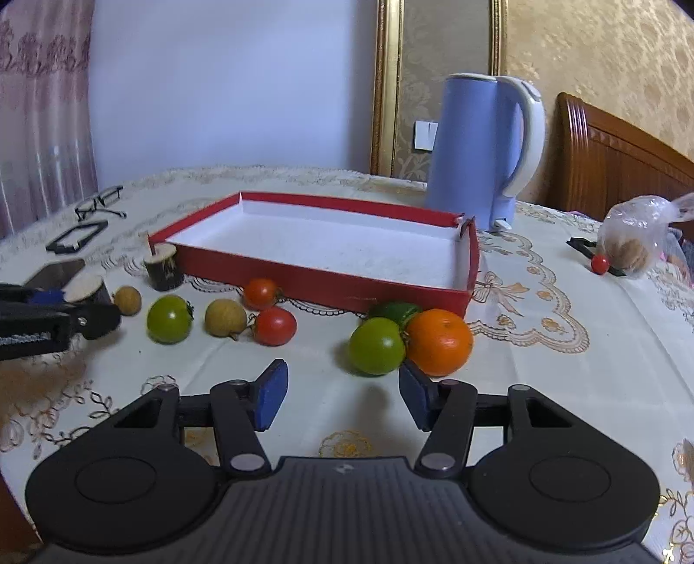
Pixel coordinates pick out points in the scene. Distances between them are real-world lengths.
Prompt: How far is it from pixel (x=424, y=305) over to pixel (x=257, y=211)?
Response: About 30.5 centimeters, straight-line.

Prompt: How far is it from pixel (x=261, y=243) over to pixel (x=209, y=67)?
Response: About 97.5 centimeters, straight-line.

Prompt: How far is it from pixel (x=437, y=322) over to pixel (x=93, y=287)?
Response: About 22.3 centimeters, straight-line.

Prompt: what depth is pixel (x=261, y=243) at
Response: I'd estimate 35.7 centimeters.

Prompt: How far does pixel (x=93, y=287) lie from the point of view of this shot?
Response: Its depth is about 16.6 centimeters.

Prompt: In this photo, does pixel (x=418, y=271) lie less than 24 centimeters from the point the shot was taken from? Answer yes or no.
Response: No

